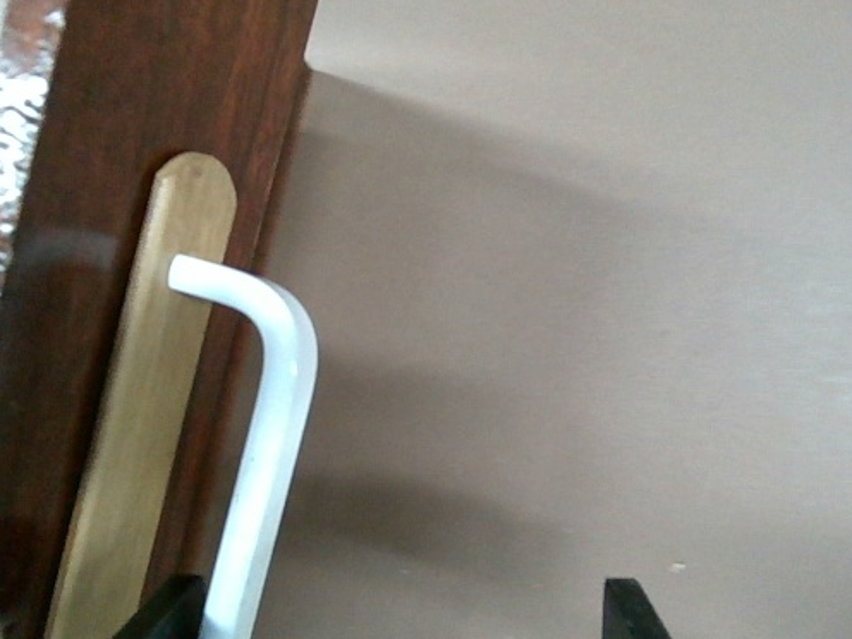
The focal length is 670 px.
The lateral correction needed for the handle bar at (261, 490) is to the left.
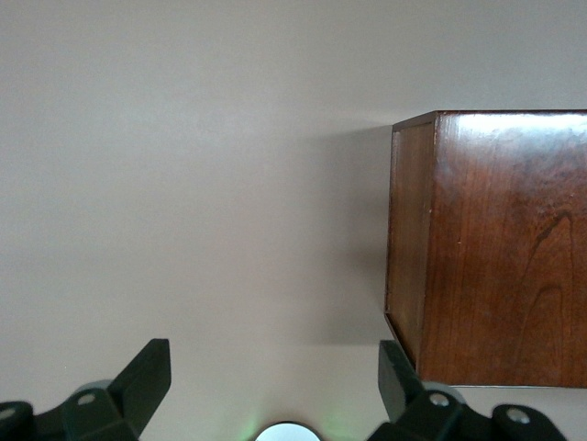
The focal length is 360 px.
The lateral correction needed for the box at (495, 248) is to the right.
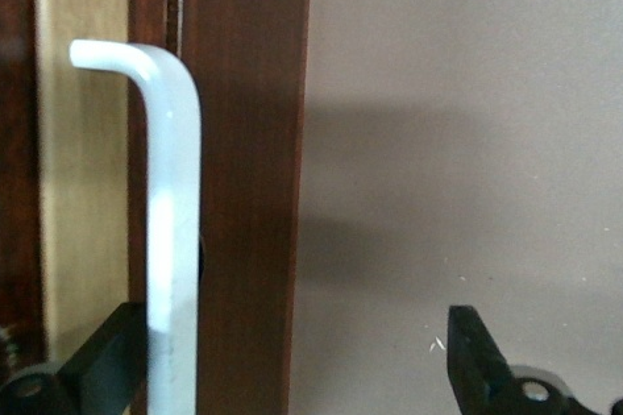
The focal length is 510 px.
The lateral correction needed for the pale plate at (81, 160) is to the left.
